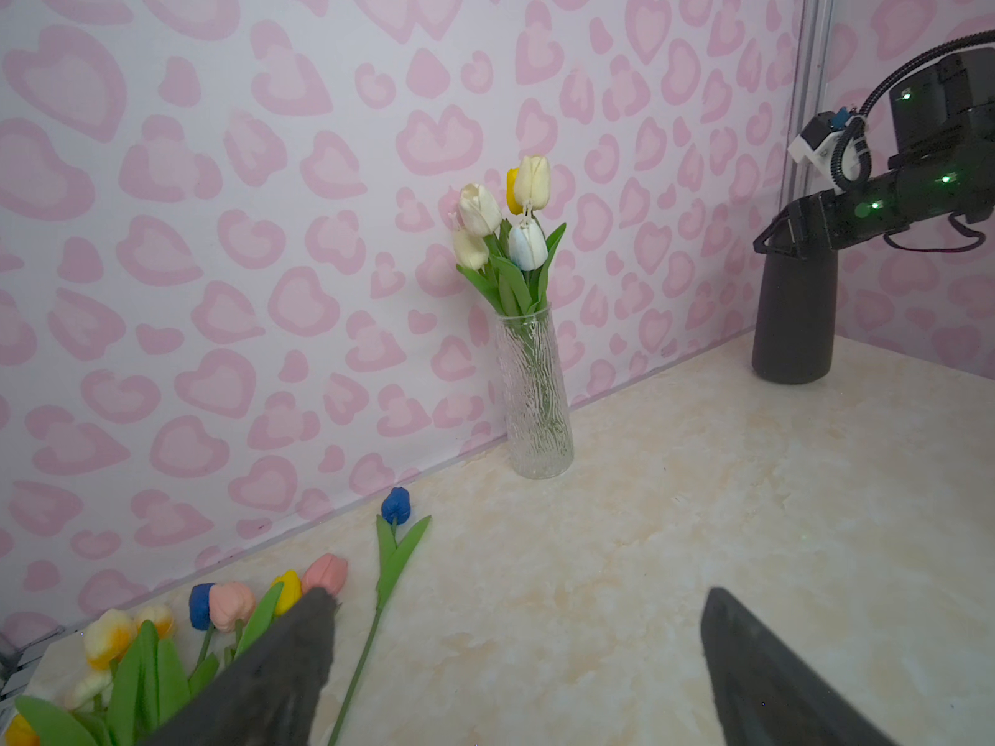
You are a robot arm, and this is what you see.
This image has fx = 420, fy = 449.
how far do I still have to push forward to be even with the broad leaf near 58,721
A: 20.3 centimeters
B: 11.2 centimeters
B
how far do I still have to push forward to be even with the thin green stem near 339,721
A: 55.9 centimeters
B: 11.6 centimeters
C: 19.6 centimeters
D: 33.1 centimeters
B
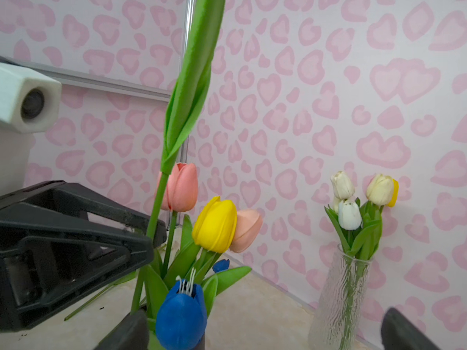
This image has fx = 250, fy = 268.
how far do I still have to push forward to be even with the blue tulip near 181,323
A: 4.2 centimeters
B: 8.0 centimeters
A
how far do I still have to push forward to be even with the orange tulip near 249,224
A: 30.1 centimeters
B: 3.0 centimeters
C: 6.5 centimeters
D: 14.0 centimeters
D
